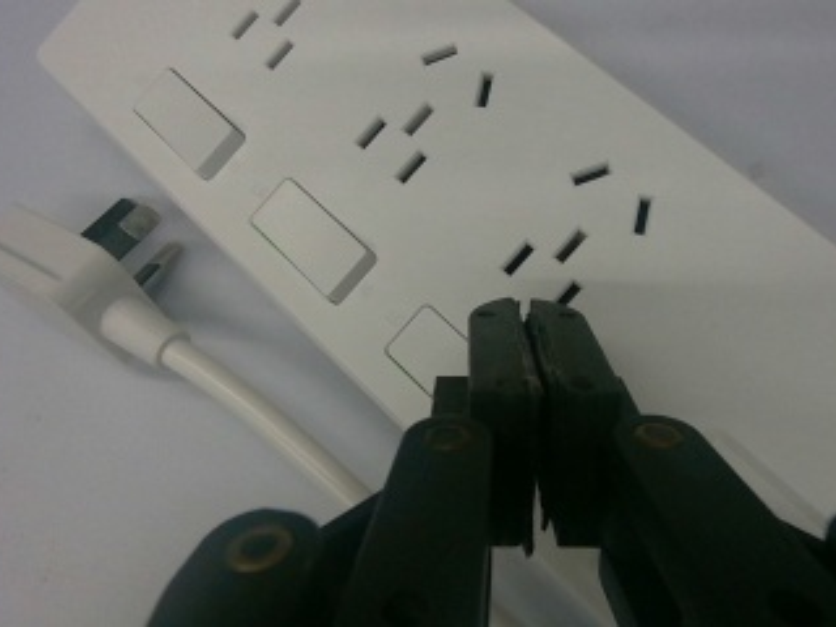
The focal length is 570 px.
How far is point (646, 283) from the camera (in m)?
0.113
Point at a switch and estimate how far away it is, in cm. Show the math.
Location: (189, 124)
Edge pixels: (168, 144), (207, 106)
Size in pixels = sqrt((207 - 168)^2 + (144 - 106)^2) = 54 px
Real size ≈ 1.3 cm
Distance = focal length * real size / size in pixels = 570 * 1.3 / 54 = 13.7 cm
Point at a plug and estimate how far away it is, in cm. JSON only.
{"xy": [58, 267], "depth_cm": 12.3}
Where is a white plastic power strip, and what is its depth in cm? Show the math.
Location: (406, 155)
Edge pixels: (379, 400), (617, 86)
Size in pixels = sqrt((617 - 379)^2 + (400 - 86)^2) = 394 px
Real size ≈ 8.3 cm
Distance = focal length * real size / size in pixels = 570 * 8.3 / 394 = 12.0 cm
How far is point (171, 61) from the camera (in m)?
0.137
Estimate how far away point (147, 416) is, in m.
0.153
